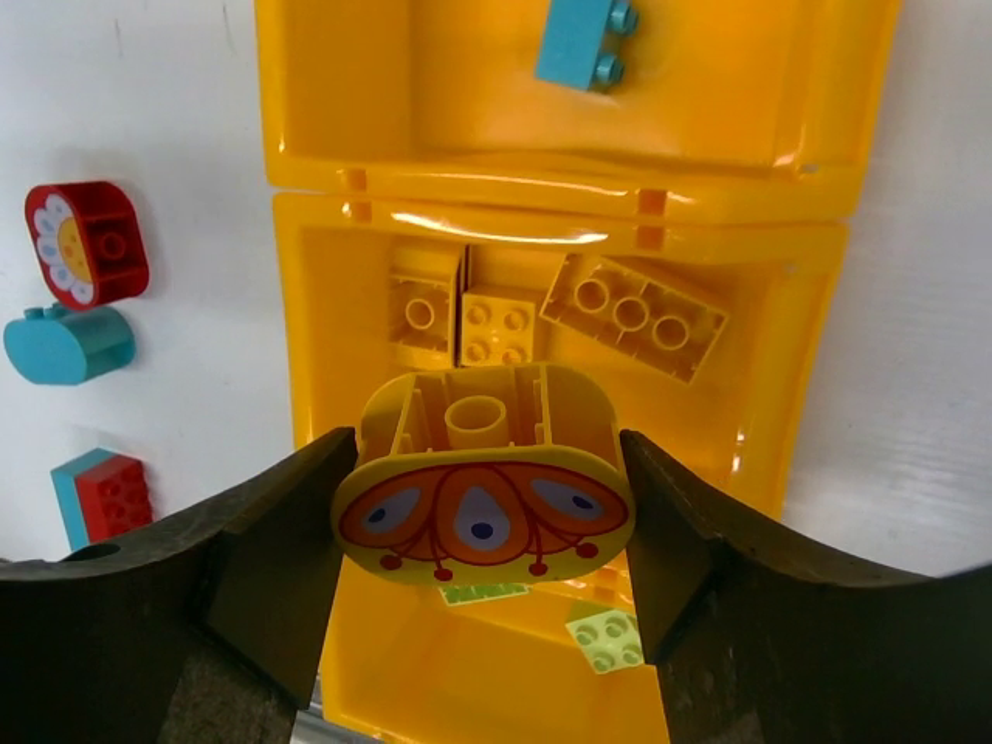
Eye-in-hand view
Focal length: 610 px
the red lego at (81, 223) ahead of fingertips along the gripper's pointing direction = 0.159 m.
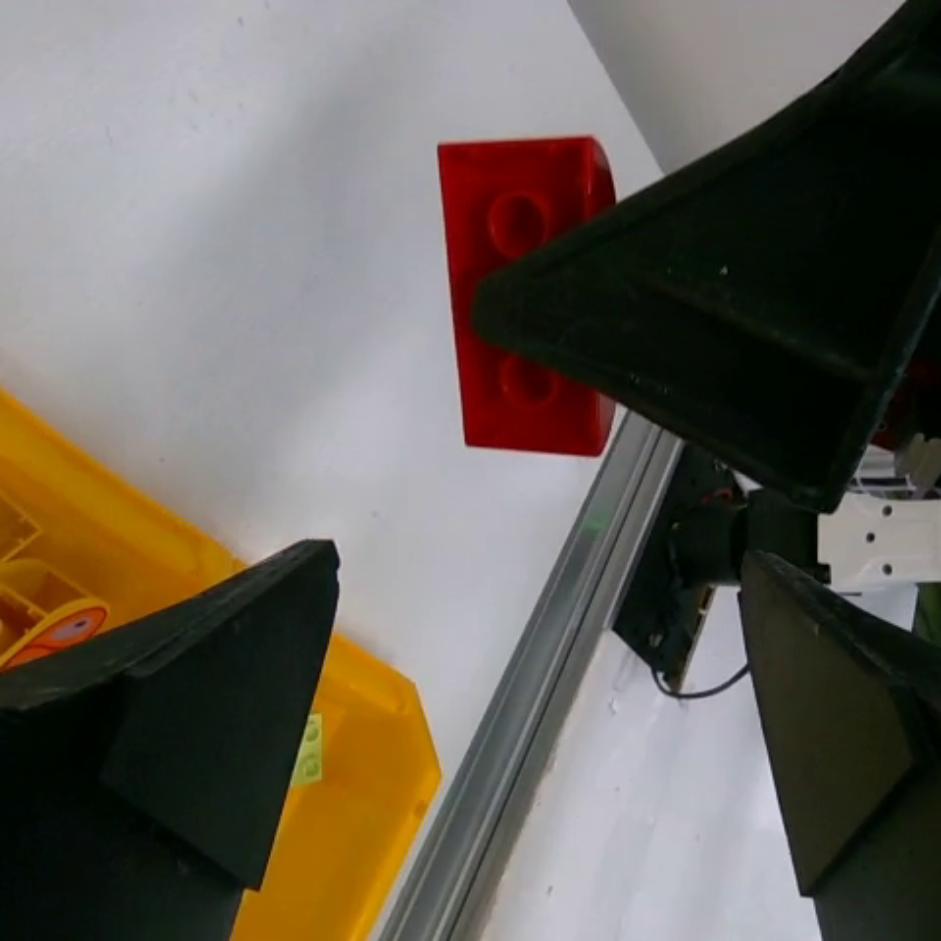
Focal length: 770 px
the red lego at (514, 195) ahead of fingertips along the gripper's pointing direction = 0.053 m.
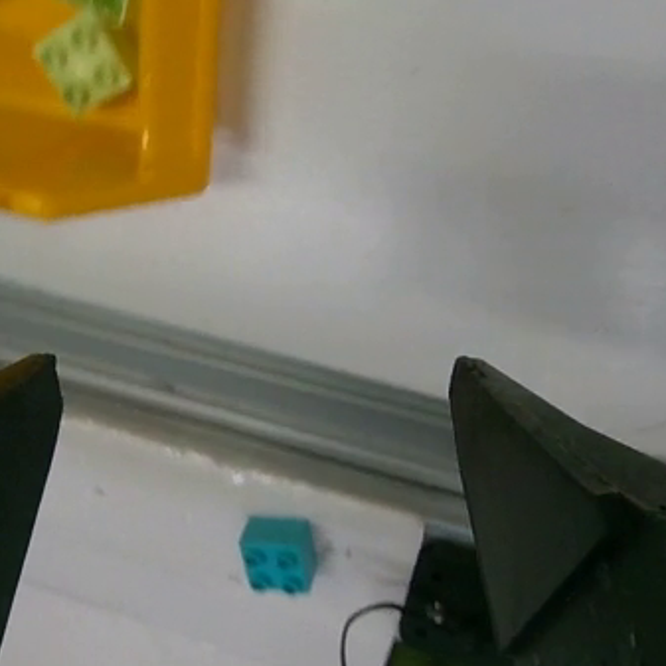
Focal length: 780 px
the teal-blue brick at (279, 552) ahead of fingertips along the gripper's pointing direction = 0.059 m.
